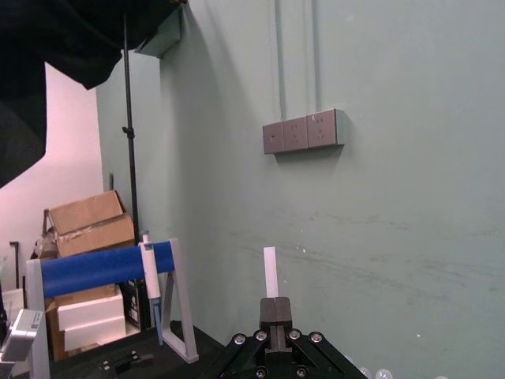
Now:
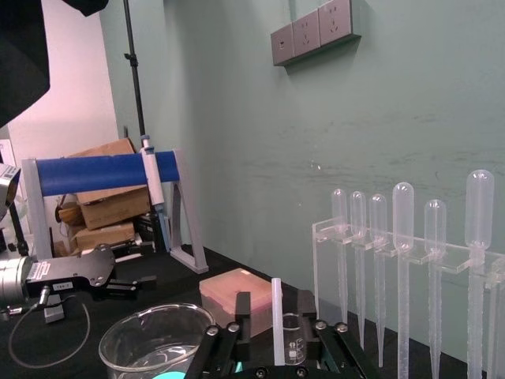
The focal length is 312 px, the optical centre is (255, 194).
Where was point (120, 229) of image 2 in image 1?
hidden
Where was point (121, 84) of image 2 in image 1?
[110, 133]
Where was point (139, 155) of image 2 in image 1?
[138, 249]
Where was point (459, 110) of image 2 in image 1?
[428, 225]
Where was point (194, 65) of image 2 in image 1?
[187, 133]
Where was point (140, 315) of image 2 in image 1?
out of view
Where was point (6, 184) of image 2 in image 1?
[33, 335]
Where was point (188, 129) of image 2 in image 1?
[177, 191]
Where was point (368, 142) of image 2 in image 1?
[349, 237]
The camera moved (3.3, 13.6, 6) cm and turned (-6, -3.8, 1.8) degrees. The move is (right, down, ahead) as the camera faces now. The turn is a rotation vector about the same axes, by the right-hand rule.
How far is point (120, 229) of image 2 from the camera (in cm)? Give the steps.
Same point in image 1: hidden, so can't triangulate
Depth by eye ≈ 170.5 cm
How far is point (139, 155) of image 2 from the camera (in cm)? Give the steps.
Same point in image 1: (138, 249)
Lens distortion: small
With the camera's turn undone = (138, 249) rotated by (6, 3.8, -1.8) degrees = (164, 218)
Parallax in y = 218 − 155 = 63 px
Pixels from centre = 218 − 194 = 24 px
Depth = (focal length × move down − pixels from centre × move ahead) / parallax = (312 × 13.6 − 24 × 6) / 63 = (4243.2 − 144) / 63 = 4099.2 / 63 = 65.1 cm
